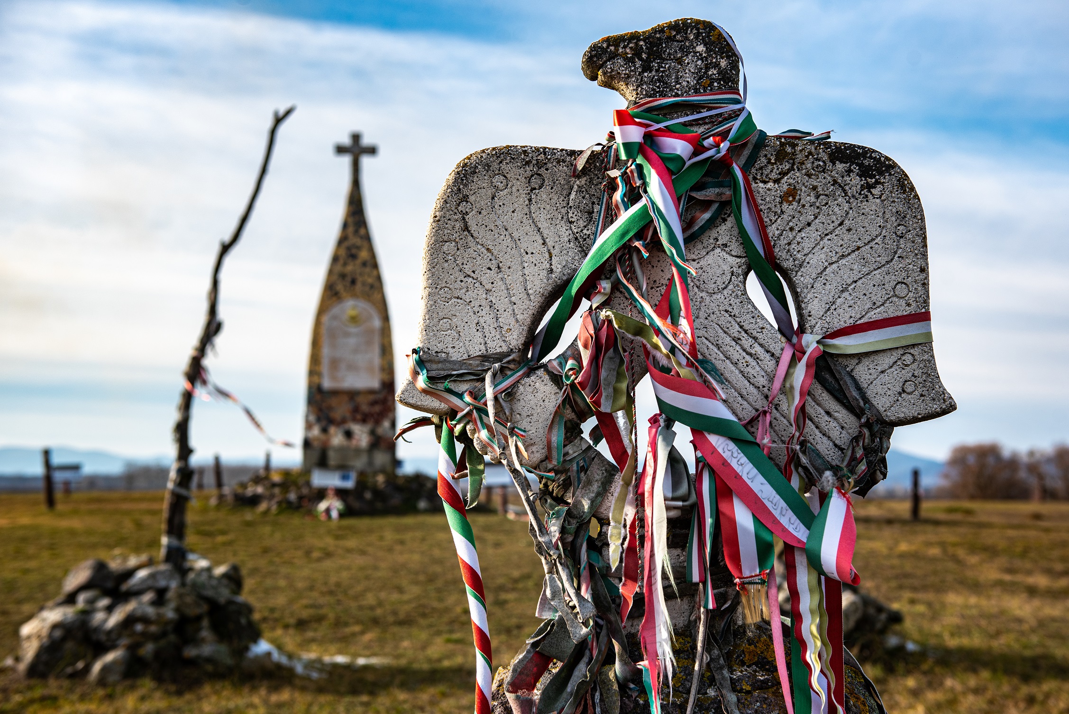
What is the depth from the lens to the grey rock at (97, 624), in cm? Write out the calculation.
Edge pixels: (102, 609), (93, 642)
Real span across the view ~ 23.4 cm
Span in pixels = sqrt((102 - 93)**2 + (642 - 609)**2) = 34 px
Focal length ~ 820 px
Depth = focal length * real span / span in pixels = 820 * 23.4 / 34 = 564.4 cm
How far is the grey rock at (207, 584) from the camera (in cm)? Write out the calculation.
Edge pixels: (187, 572), (230, 598)
Real span across the view ~ 37.0 cm
Span in pixels = sqrt((230 - 187)**2 + (598 - 572)**2) = 50 px
Depth = focal length * real span / span in pixels = 820 * 37.0 / 50 = 606.8 cm
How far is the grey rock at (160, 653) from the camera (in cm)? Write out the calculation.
Edge pixels: (133, 653), (179, 653)
Real span across the view ~ 31.5 cm
Span in pixels = 179 - 133 = 46 px
Depth = focal length * real span / span in pixels = 820 * 31.5 / 46 = 561.5 cm
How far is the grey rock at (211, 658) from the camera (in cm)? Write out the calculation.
Edge pixels: (181, 656), (233, 656)
Real span across the view ~ 36.0 cm
Span in pixels = 233 - 181 = 52 px
Depth = focal length * real span / span in pixels = 820 * 36.0 / 52 = 567.7 cm
